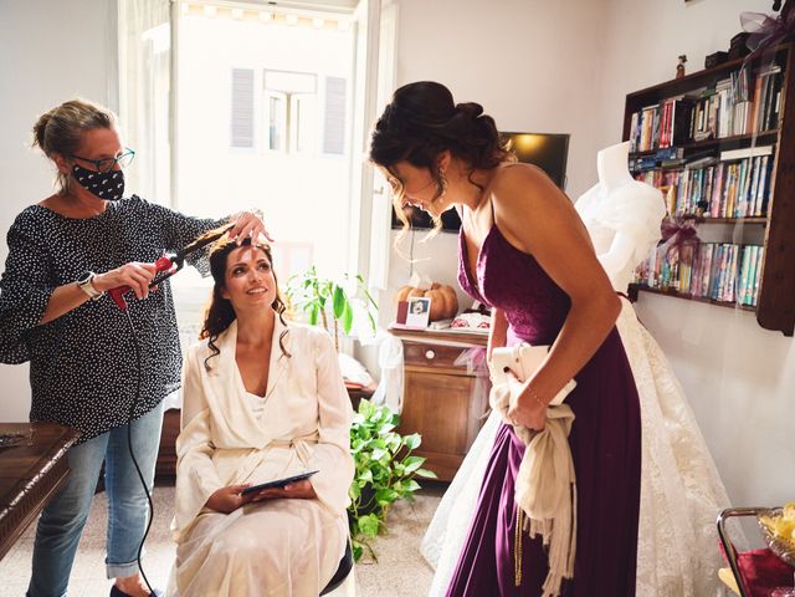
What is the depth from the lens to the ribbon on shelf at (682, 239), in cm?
236.3
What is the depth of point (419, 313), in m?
2.846
